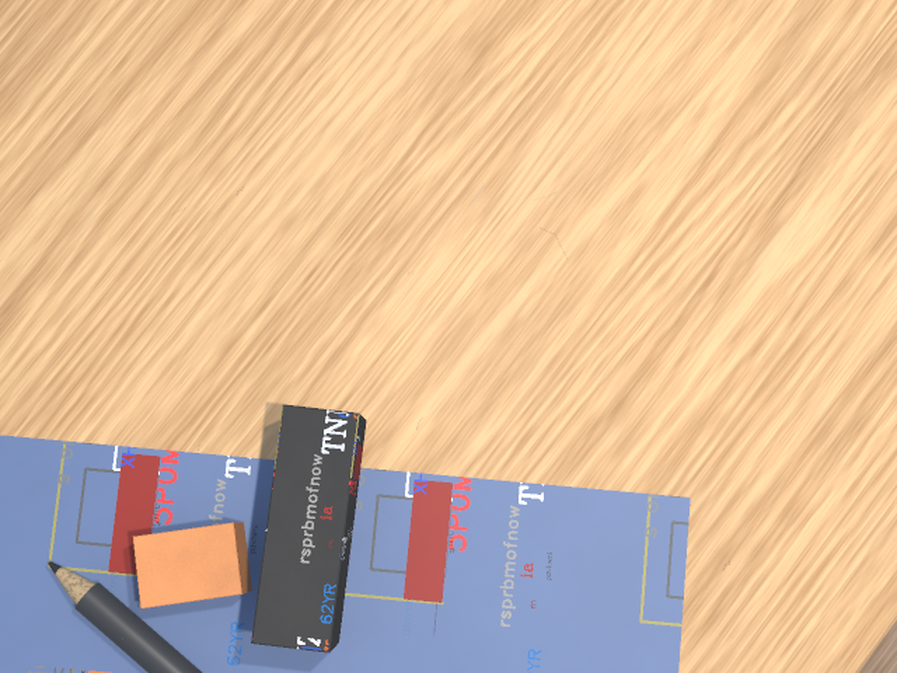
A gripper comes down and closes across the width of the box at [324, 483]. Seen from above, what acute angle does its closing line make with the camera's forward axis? ~83 degrees.
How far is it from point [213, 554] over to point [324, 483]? ~0.068m.
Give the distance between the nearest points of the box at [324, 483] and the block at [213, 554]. ~0.010m.
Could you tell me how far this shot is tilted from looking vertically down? ~7 degrees.
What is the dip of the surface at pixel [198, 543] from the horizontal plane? ~0 degrees.
